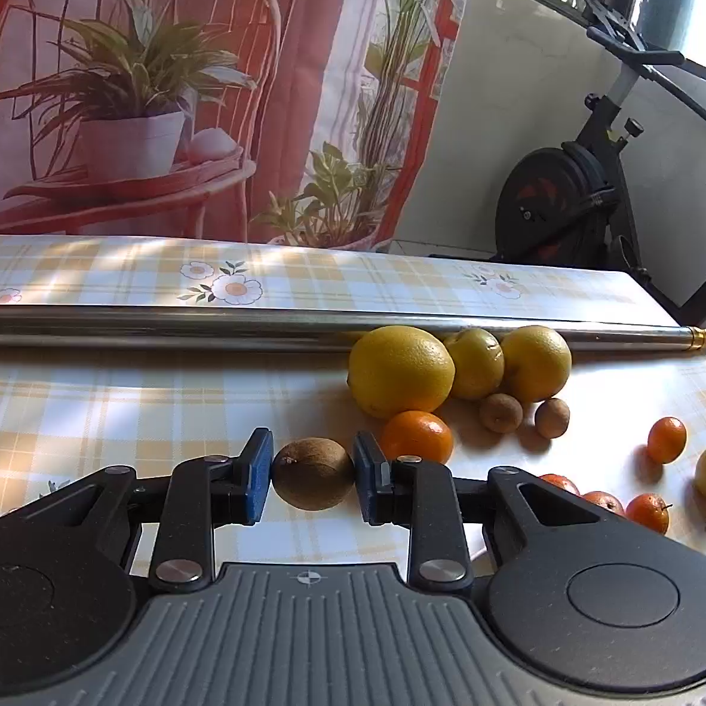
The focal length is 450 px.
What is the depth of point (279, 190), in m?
0.74
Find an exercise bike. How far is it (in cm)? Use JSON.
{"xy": [565, 211], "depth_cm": 108.2}
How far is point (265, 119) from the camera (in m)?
0.62
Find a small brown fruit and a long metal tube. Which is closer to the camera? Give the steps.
Small brown fruit: at (313, 472), depth ≈ 13.3 cm
Long metal tube: at (276, 330), depth ≈ 27.4 cm
Compare the depths: 13.3 < 27.4
Closer: small brown fruit
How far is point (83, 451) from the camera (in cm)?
20.4
